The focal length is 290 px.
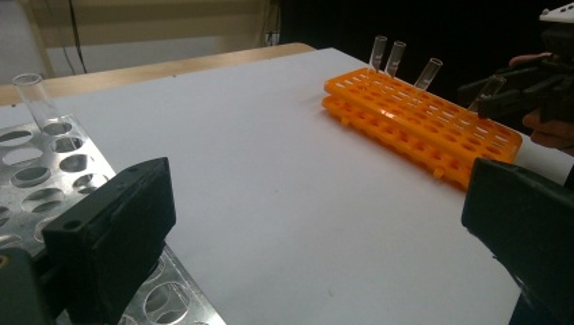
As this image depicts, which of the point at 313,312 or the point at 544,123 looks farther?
the point at 544,123

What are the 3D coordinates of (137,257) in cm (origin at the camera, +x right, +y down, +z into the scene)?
(-3.6, 2.3, 7.1)

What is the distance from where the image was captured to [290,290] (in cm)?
22.1

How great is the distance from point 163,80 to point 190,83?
0.132 ft

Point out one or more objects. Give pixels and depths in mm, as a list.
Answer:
- metal rack (48,155): 189 mm

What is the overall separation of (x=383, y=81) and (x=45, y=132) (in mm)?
412

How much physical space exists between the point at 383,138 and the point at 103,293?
36.7 cm

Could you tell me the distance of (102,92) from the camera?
1.294 feet

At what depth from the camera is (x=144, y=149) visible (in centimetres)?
31.8

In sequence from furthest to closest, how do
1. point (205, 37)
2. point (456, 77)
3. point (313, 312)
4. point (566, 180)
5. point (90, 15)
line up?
1. point (205, 37)
2. point (90, 15)
3. point (456, 77)
4. point (566, 180)
5. point (313, 312)

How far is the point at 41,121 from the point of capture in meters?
0.20

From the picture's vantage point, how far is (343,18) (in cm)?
135.2

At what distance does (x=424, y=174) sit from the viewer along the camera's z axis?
361 millimetres

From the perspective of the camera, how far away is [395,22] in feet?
3.77

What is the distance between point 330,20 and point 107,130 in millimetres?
1321

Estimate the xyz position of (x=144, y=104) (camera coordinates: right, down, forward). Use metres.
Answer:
(-0.188, -0.076, 0.387)

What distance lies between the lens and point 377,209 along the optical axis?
30.3 cm

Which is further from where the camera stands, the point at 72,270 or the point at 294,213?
the point at 294,213
